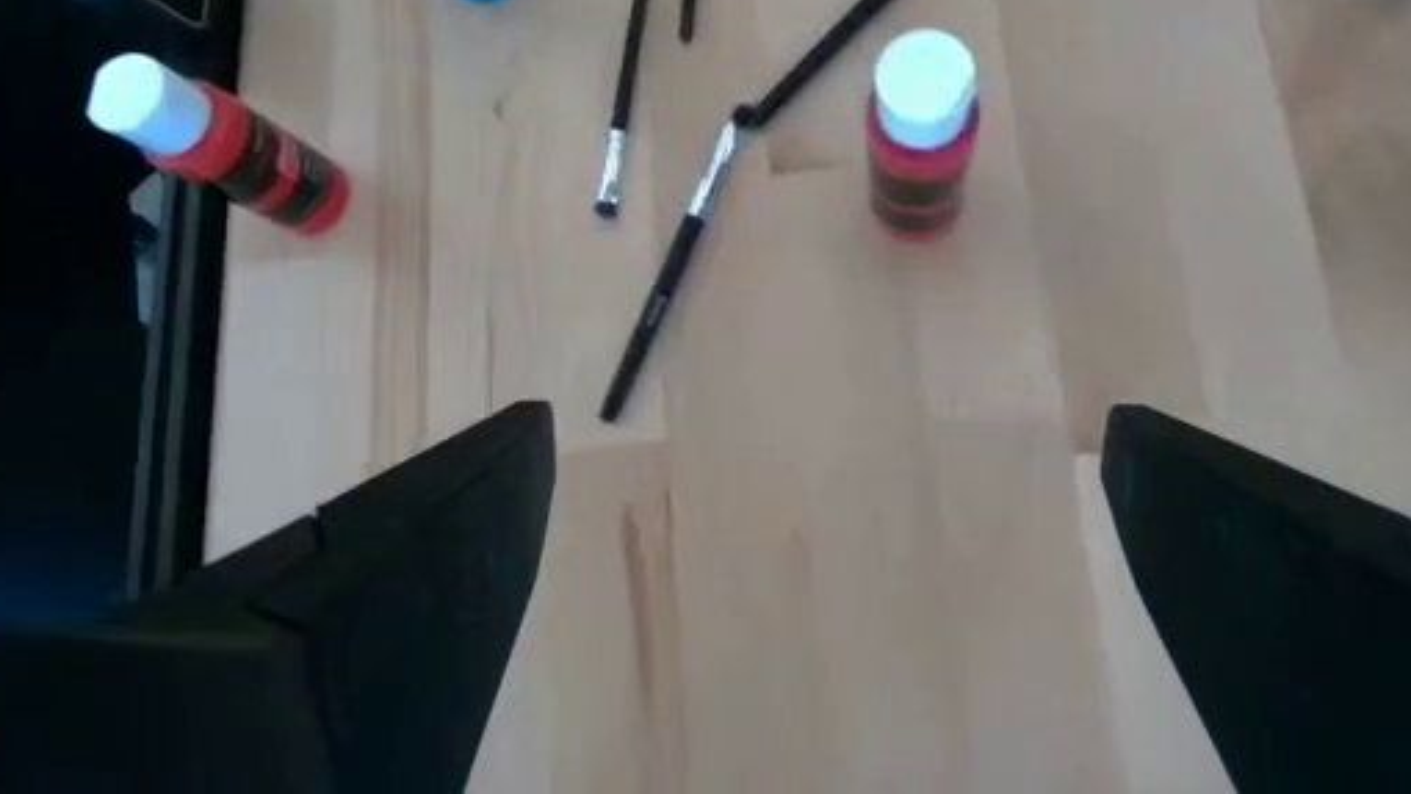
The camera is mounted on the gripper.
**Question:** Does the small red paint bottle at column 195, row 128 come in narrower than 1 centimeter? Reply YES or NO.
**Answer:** NO

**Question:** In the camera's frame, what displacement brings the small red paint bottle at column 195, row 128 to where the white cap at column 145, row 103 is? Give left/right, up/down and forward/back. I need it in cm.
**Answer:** left 0.6 centimeters, up 0.5 centimeters, back 1.6 centimeters

